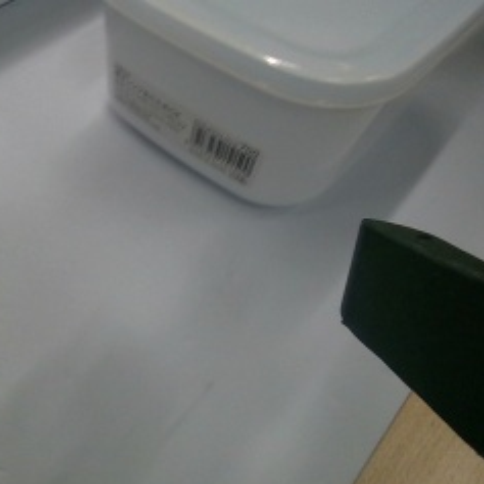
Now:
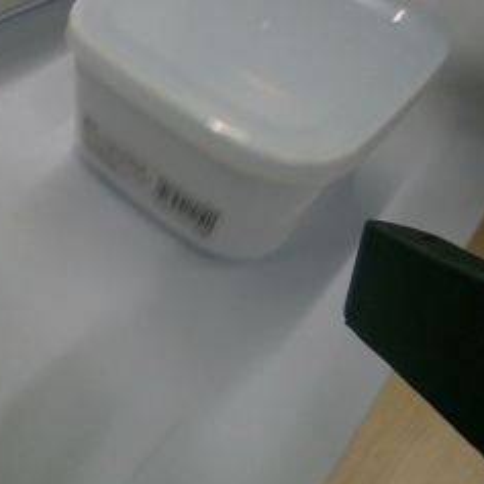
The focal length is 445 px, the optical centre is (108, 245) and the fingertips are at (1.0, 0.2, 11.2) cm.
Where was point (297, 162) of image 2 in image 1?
[342, 82]
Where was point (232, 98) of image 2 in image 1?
[268, 26]
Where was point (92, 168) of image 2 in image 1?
[126, 122]
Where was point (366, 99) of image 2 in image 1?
[420, 16]
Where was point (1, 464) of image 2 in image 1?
[25, 430]
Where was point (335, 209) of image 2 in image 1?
[388, 152]
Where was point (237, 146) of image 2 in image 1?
[275, 73]
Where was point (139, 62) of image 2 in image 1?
out of view
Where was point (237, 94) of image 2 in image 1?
[275, 20]
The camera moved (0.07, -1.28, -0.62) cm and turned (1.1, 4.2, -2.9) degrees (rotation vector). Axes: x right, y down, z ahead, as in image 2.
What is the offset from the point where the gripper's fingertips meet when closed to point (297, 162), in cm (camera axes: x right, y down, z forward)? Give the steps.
Same point in image 1: (342, 82)
Lens distortion: small
With the camera's turn undone = (342, 82) rotated by (-1.1, -4.2, 2.9) degrees = (308, 108)
Disparity in y = 108 - 162 = -54 px
Pixels from centre = 108 - 245 = -137 px
Depth = (focal length · move down - pixels from centre · move ahead) / disparity = (445 · (-1.28) - (-137) · (-0.62)) / (-54) = (-569.6 - 84.94) / (-54) = -654.54 / (-54) = 12.1 cm
Right of the camera = (x - centre x) · depth / focal length = (297 - 108) · 12.1 / 445 = 5.1 cm
Down from the camera = (y - centre y) · depth / focal length = (162 - 245) · 12.1 / 445 = -2.3 cm
From the fingertips = (right, down, depth) - fingertips = (5.1, -2.3, 12.1) - (1.0, 0.2, 11.2) = (4.1, -2.5, 0.9) cm
Would closing now pinch that exact spot? no
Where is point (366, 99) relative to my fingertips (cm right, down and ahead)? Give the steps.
Same point in image 1: (420, 16)
Lens distortion: small
With the camera's turn undone = (420, 16) rotated by (-1.1, -4.2, 2.9) degrees = (381, 51)
Disparity in y = 51 - 99 = -48 px
Pixels from centre = 51 - 245 = -194 px
Depth = (focal length · move down - pixels from centre · move ahead) / disparity = (445 · (-1.28) - (-194) · (-0.62)) / (-48) = (-569.6 - 120.28) / (-48) = -689.88 / (-48) = 14.4 cm
Right of the camera = (x - centre x) · depth / focal length = (366 - 108) · 14.4 / 445 = 8.3 cm
Down from the camera = (y - centre y) · depth / focal length = (99 - 245) · 14.4 / 445 = -4.7 cm
From the fingertips = (right, down, depth) - fingertips = (8.3, -4.7, 14.4) - (1.0, 0.2, 11.2) = (7.3, -4.9, 3.2) cm
Would closing now pinch that exact spot? no
